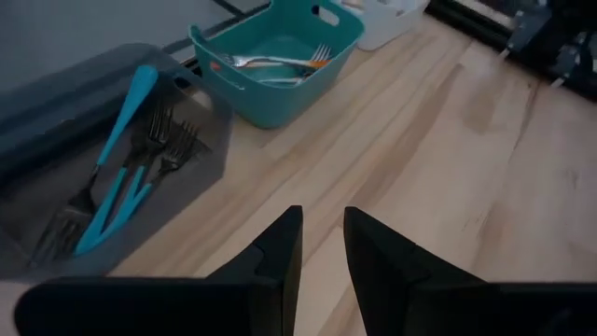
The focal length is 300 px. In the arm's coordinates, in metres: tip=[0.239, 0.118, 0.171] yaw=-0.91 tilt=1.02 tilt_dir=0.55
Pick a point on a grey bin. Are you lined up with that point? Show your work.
Grey bin: pixel (56, 121)
Going straight down, the gripper lands at: (273, 324)
Gap right in the picture: about -0.215 m
Gap up in the picture: about 0.151 m
Picture right, in the arm's axes = (cos(yaw), sin(yaw)) = (cos(-0.91), sin(-0.91)) = (0.614, -0.790)
Picture up, in the arm's axes = (-sin(yaw), cos(yaw)) = (0.790, 0.614)
Move = gap right * picture right + gap up * picture up = -0.215 * (0.614, -0.790) + 0.151 * (0.790, 0.614) = (-0.013, 0.263) m
Goal = tip + move = (0.239, 0.118) + (-0.013, 0.263) = (0.226, 0.381) m
Distance to move = sqrt((-0.013)^2 + 0.263^2) = 0.263 m
Lined up (within 0.02 m)? 0.263 >= 0.02, so no
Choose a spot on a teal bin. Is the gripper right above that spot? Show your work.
Teal bin: pixel (326, 37)
Going straight down, the gripper lands at: (273, 324)
Gap right in the picture: about 0.048 m
Gap up in the picture: about 0.365 m
Picture right, in the arm's axes = (cos(yaw), sin(yaw)) = (cos(-0.91), sin(-0.91)) = (0.614, -0.790)
Picture up, in the arm's axes = (-sin(yaw), cos(yaw)) = (0.790, 0.614)
Move = gap right * picture right + gap up * picture up = 0.048 * (0.614, -0.790) + 0.365 * (0.790, 0.614) = (0.318, 0.186) m
Goal = tip + move = (0.239, 0.118) + (0.318, 0.186) = (0.557, 0.304) m
Distance to move = sqrt(0.318^2 + 0.186^2) = 0.368 m
Lined up (within 0.02 m)? 0.368 >= 0.02, so no
